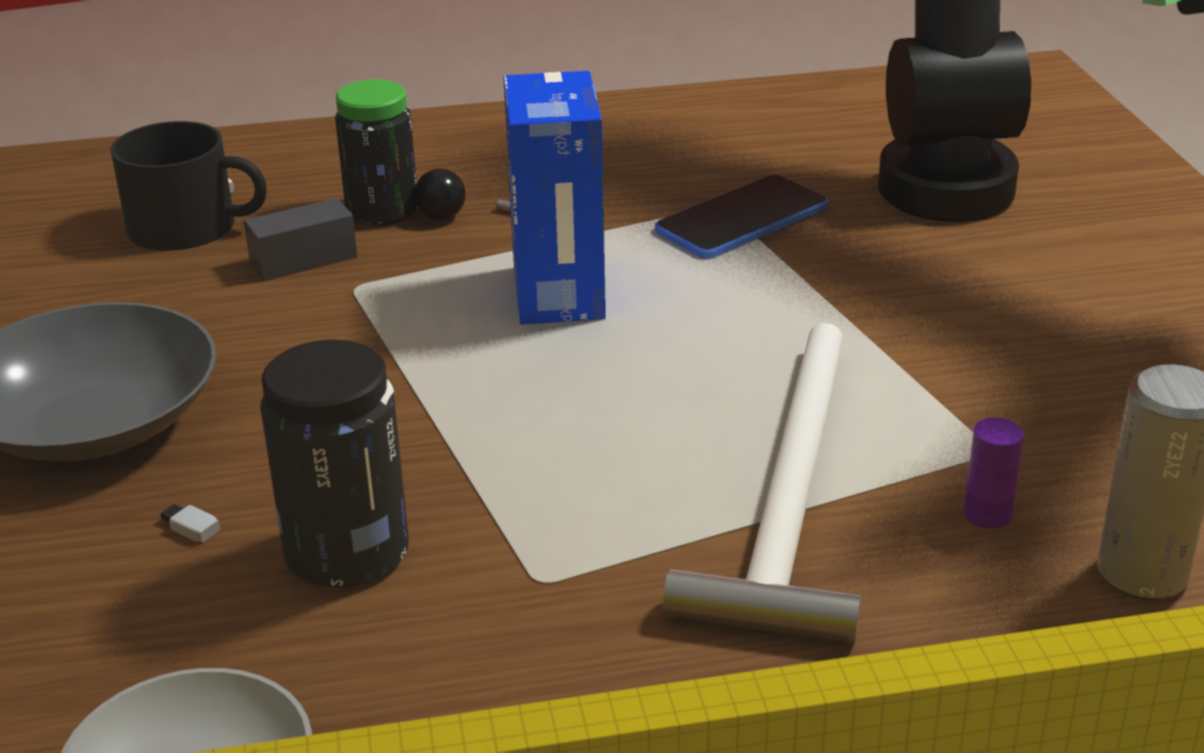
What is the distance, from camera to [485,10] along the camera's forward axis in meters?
4.015

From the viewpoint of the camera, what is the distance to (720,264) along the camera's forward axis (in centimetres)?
131.5

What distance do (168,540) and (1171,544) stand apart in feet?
1.970

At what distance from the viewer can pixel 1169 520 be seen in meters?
0.932

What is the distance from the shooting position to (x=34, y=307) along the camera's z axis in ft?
4.204

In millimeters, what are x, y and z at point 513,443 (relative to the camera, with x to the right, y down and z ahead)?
(-60, 45, 1112)

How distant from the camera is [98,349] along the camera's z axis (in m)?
1.194

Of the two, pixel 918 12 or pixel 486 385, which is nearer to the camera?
pixel 486 385

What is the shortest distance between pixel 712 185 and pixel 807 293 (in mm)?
201

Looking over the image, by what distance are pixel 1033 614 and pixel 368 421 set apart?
0.399 metres

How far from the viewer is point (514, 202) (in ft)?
3.895

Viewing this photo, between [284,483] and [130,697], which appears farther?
[284,483]

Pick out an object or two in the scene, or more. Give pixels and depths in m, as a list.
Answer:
- mug [182, 189]: 1.330 m
- hammer [780, 529]: 0.988 m

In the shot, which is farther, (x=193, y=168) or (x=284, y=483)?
(x=193, y=168)

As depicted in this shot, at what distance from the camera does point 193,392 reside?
1.096m

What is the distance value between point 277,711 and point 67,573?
0.207 meters

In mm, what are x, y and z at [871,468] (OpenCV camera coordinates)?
(176, 60, 1081)

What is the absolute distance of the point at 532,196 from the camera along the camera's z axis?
46.68 inches
